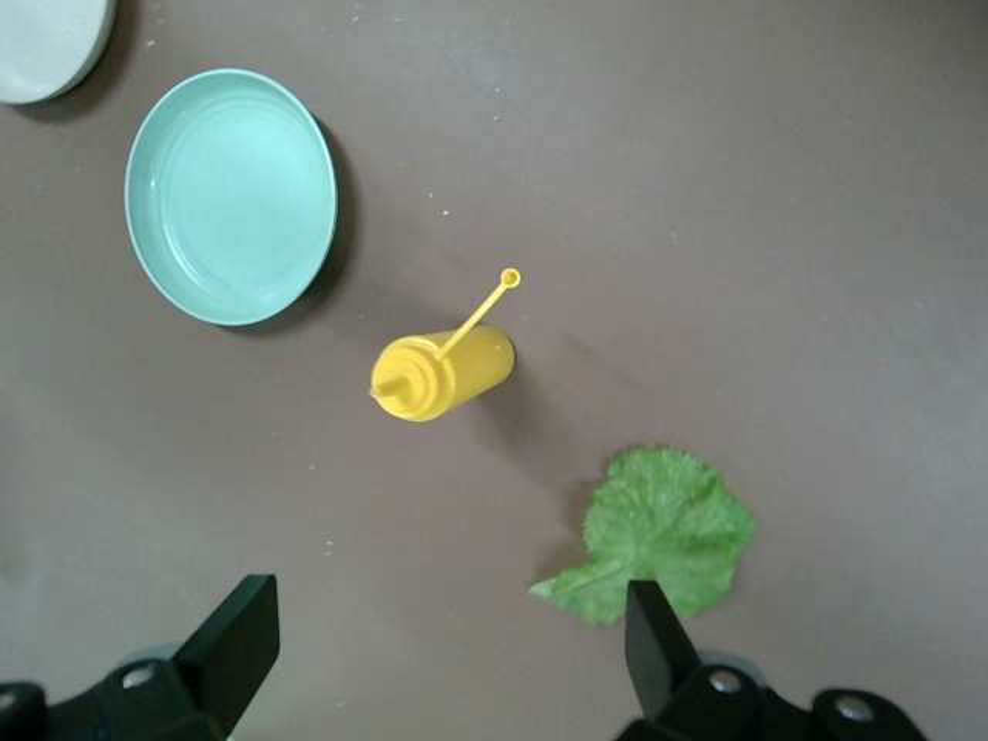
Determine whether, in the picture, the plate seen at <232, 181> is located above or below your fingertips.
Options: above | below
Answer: above
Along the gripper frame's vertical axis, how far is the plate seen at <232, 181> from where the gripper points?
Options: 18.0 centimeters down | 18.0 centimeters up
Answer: 18.0 centimeters up
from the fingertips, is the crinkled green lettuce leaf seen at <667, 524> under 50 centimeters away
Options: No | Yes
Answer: Yes
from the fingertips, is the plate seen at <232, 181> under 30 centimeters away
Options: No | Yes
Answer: No
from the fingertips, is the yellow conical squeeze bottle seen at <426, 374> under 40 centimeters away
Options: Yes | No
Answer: Yes
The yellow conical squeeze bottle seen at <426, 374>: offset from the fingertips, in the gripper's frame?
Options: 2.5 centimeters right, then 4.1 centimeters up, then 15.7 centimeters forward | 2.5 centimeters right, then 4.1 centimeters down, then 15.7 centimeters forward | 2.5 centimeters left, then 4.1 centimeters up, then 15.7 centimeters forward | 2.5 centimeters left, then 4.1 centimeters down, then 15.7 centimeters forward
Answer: 2.5 centimeters left, then 4.1 centimeters up, then 15.7 centimeters forward
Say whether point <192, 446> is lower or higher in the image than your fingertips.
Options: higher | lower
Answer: higher
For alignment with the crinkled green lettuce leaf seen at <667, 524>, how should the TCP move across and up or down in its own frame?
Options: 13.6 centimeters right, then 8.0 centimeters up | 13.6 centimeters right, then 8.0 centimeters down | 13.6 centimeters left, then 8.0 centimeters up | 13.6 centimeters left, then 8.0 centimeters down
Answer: 13.6 centimeters right, then 8.0 centimeters down
